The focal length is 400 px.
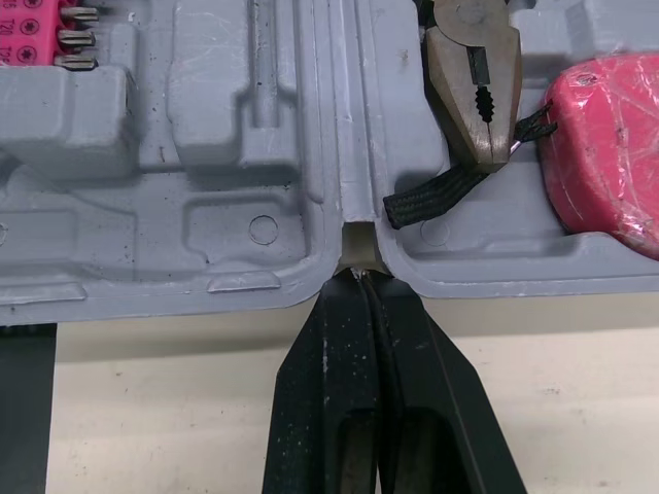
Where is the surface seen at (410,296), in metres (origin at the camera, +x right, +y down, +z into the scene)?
(0.016, 0.010, 0.084)

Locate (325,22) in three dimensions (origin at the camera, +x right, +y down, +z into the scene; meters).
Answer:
(-0.001, -0.061, 0.107)

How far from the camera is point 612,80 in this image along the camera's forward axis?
107 millimetres

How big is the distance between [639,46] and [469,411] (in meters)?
0.119

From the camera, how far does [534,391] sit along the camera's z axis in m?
0.111

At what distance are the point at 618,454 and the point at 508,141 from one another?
0.292 ft

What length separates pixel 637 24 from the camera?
0.117 m

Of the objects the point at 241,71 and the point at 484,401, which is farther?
the point at 241,71

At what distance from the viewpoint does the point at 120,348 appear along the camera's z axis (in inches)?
4.19

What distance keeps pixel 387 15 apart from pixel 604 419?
0.125 meters

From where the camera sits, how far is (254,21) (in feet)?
0.363

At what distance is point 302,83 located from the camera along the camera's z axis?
0.105 m

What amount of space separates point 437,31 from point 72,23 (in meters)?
0.099

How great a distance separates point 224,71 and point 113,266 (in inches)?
2.27

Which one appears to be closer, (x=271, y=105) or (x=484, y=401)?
(x=484, y=401)

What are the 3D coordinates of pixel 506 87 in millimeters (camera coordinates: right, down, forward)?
(47, -44, 108)

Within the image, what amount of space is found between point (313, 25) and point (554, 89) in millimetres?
68

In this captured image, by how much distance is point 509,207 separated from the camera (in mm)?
113

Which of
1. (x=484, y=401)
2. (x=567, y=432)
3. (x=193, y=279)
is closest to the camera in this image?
(x=484, y=401)

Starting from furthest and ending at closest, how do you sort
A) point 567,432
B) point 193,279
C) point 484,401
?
point 567,432 > point 193,279 > point 484,401

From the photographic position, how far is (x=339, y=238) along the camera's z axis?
0.311 feet

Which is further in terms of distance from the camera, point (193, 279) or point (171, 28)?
point (171, 28)

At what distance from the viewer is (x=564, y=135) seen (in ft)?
0.349
